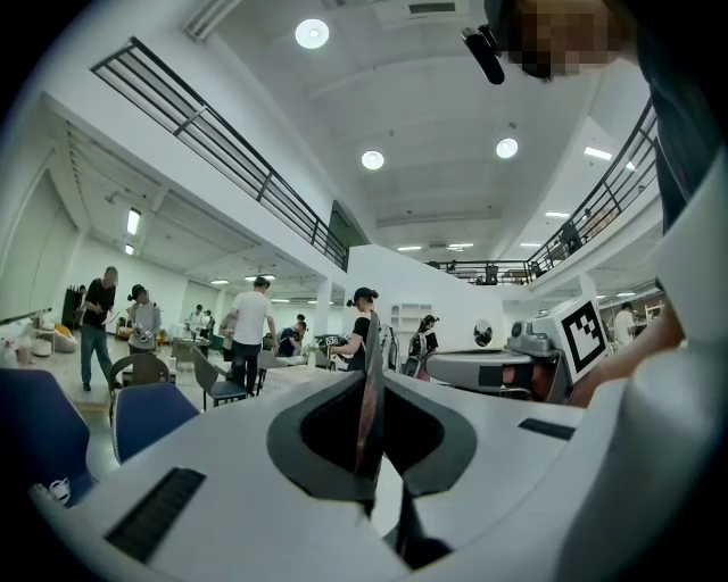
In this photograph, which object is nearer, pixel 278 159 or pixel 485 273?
pixel 278 159

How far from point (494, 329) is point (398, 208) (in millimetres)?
5881

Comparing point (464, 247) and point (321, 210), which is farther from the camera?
point (464, 247)

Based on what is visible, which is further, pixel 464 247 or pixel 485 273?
pixel 464 247

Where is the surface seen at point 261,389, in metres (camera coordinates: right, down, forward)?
(-1.315, 1.298, 1.812)

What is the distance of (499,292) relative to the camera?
4.676 meters

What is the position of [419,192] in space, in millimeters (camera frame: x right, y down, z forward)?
(2124, -3699, 6020)

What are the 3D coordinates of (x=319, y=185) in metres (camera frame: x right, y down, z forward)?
(-1.338, -3.018, 4.566)

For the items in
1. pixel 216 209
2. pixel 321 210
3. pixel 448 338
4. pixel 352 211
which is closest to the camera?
pixel 216 209

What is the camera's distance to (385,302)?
15.420ft

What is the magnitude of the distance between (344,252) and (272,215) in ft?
11.280

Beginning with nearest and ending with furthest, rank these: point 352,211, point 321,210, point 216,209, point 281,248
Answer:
point 216,209 < point 281,248 < point 321,210 < point 352,211

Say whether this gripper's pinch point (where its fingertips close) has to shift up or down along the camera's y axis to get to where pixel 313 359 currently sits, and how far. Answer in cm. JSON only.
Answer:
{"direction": "down", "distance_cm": 86.1}

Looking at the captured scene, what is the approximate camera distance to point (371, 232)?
790.4 centimetres

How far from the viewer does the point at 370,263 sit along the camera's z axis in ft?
17.380

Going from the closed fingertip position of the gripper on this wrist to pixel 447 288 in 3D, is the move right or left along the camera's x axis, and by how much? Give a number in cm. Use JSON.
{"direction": "right", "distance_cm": 221.8}

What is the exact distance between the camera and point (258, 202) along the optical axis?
7.915 feet

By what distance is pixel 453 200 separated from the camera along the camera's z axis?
612.3cm

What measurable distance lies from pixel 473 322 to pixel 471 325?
0.356 feet

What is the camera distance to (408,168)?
505.2cm

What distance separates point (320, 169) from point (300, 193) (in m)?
1.138

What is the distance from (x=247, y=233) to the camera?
247.0 centimetres

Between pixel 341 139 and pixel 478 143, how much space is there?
409.3 cm

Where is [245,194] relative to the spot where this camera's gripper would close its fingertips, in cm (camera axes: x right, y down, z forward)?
(-184.2, -148.5, 203.8)

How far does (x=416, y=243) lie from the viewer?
9507 millimetres

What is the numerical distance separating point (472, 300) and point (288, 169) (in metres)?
5.576

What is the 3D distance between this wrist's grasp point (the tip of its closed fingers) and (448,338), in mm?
4513
